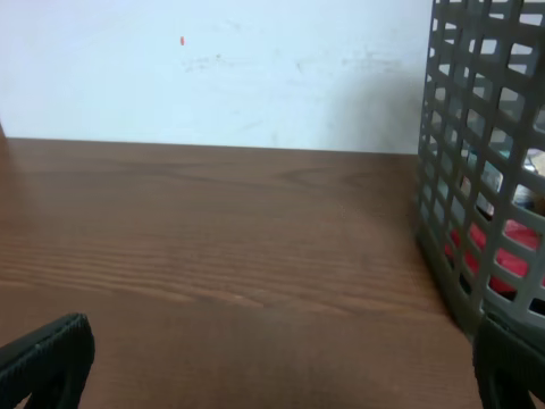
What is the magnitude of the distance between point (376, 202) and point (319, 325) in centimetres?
22.0

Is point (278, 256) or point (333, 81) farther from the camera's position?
point (333, 81)

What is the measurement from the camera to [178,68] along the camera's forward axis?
1.882 feet

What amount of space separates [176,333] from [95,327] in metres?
0.07

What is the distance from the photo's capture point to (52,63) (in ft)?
1.92

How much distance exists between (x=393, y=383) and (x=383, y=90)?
0.43 meters

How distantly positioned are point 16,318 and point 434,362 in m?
0.34

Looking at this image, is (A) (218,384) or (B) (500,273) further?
(A) (218,384)

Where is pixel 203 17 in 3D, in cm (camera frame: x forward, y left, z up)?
(53.4, 10.0, 27.2)

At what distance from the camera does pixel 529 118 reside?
19.1 cm

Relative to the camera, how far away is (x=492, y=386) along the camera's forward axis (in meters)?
0.08

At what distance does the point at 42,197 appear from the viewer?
0.48 meters

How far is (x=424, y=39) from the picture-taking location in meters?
0.52

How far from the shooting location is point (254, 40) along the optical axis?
54.2cm

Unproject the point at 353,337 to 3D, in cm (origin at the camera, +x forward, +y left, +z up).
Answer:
(29.6, -6.5, -10.7)

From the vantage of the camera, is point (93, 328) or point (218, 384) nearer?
point (218, 384)

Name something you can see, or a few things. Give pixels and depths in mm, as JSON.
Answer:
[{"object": "white wall", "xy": [196, 68], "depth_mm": 571}]

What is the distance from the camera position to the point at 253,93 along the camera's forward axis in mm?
583
